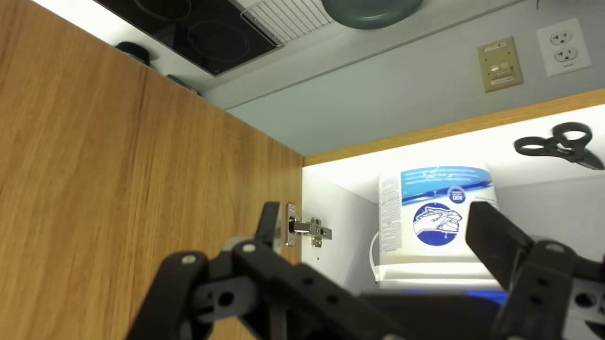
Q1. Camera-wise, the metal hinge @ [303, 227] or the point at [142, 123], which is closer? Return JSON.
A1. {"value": "point at [142, 123]"}

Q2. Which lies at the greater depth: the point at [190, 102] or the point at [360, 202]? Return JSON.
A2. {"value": "point at [360, 202]"}

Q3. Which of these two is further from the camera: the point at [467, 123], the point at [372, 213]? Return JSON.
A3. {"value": "point at [372, 213]"}

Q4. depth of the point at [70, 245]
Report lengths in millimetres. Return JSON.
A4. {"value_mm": 244}

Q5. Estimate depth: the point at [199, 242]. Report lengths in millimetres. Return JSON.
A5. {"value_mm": 338}

